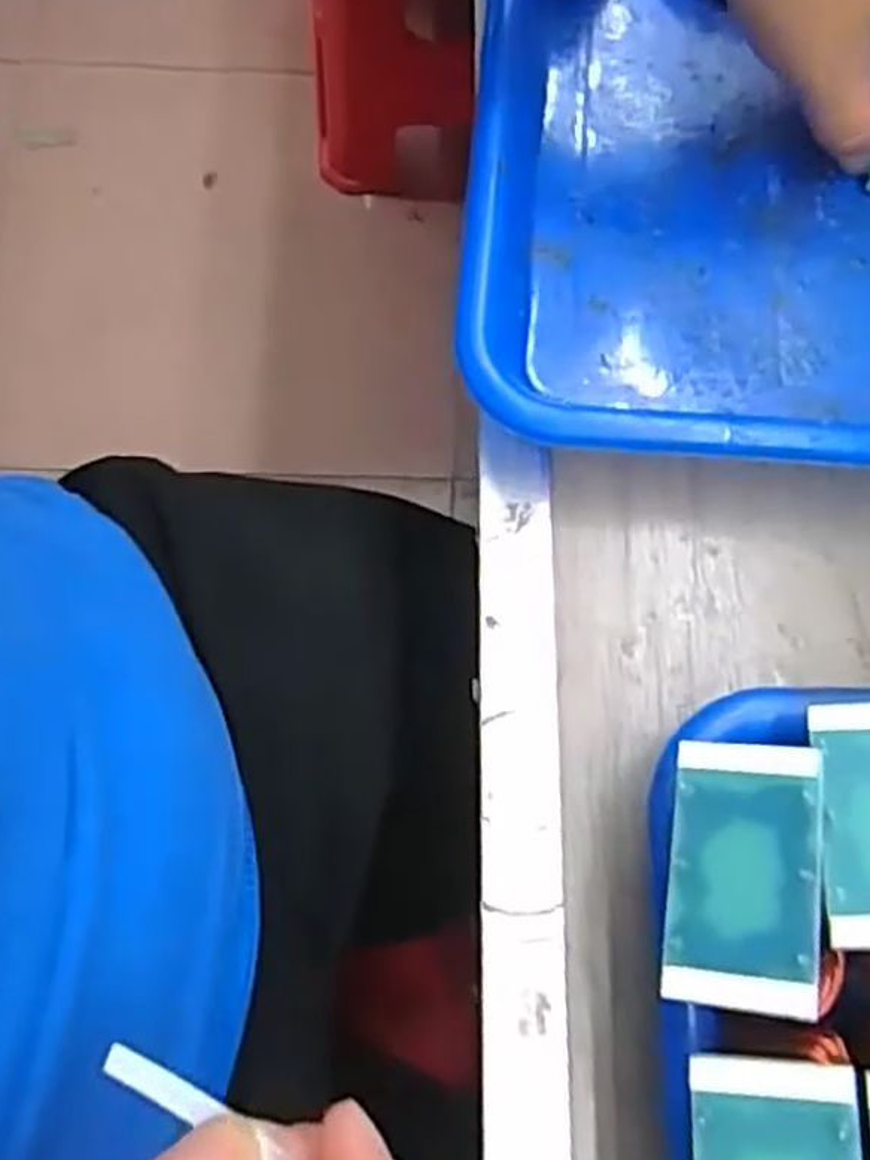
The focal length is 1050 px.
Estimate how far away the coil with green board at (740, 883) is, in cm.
21.6
